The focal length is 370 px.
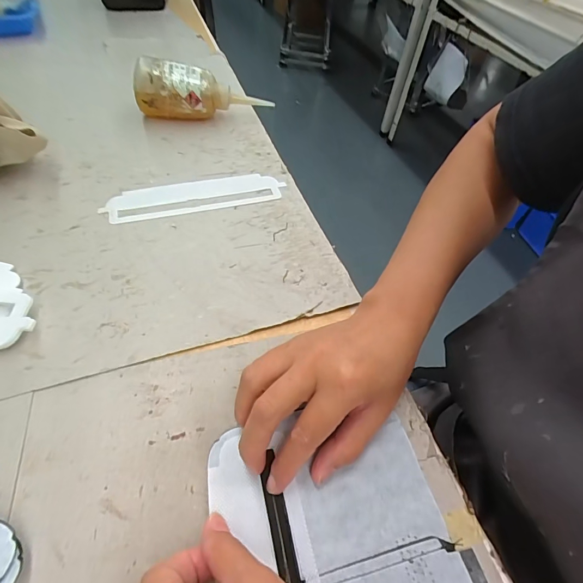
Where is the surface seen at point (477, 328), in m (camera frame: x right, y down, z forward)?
(0.143, 0.029, 0.282)

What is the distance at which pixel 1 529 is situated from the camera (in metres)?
0.198

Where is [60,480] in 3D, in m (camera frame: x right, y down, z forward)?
(-0.140, 0.115, 0.223)

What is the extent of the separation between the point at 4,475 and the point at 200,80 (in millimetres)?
439

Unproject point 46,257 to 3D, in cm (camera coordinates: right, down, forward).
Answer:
(-21.8, -3.0, 32.6)

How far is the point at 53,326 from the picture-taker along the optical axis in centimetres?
28.6

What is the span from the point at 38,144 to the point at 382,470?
0.438 meters

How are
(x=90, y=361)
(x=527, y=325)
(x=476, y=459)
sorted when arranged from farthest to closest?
(x=476, y=459)
(x=90, y=361)
(x=527, y=325)

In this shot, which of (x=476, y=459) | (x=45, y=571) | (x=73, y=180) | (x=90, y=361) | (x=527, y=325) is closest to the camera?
(x=45, y=571)

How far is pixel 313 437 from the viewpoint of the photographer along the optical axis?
0.693 feet

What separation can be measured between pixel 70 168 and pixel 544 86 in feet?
1.477

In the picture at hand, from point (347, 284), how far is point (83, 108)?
1.402 ft

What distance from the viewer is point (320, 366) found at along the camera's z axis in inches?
8.65

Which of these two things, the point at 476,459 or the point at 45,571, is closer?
the point at 45,571

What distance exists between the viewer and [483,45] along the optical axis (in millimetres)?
1257

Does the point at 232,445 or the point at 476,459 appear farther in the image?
the point at 476,459

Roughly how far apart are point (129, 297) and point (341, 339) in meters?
0.183

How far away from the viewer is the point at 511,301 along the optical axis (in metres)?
0.259

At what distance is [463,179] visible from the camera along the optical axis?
31.5 centimetres

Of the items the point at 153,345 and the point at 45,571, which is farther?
the point at 153,345

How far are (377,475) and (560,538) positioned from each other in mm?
95

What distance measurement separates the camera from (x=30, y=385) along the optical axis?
257 millimetres

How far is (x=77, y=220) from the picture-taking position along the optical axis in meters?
0.359
